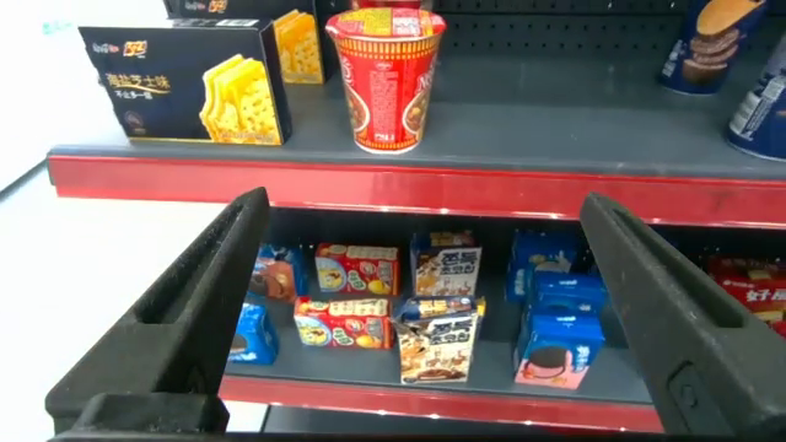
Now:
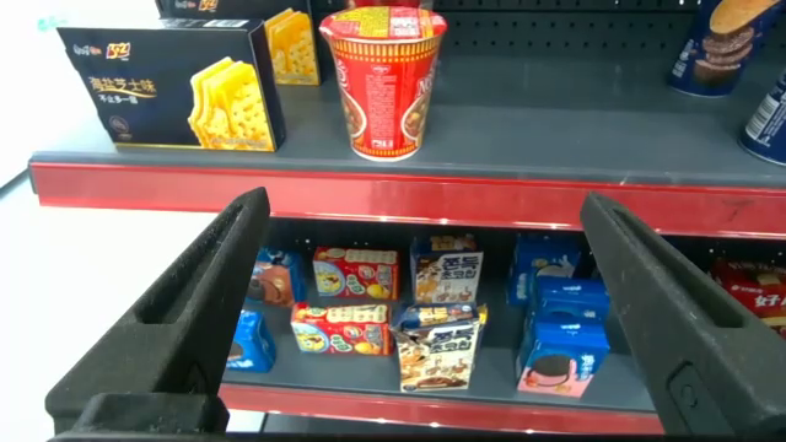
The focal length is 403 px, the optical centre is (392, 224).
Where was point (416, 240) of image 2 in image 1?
[416, 236]
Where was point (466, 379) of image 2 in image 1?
[464, 372]
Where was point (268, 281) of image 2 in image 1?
[271, 277]
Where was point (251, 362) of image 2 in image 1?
[254, 355]
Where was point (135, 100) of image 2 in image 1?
[150, 95]
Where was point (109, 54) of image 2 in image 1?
[127, 52]
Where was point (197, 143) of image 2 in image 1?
[207, 137]
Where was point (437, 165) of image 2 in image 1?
[437, 157]
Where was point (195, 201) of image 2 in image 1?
[205, 193]
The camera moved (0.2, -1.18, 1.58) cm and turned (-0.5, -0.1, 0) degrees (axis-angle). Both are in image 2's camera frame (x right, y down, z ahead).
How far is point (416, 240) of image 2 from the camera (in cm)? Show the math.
Same point in image 1: (416, 236)
Lens distortion: small
With the camera's turn undone = (416, 236) rotated by (0.5, 0.1, 0) degrees = (417, 232)
Disparity in y = 232 − 240 = -8 px, too small to triangulate
Estimated depth ≈ 62.0 cm
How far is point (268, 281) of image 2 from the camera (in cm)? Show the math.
Same point in image 1: (271, 277)
Lens distortion: small
With the camera's turn undone = (271, 277) rotated by (0.5, 0.1, 0) degrees = (272, 273)
Disparity in y = 273 − 281 = -8 px, too small to triangulate
Estimated depth ≈ 66.0 cm
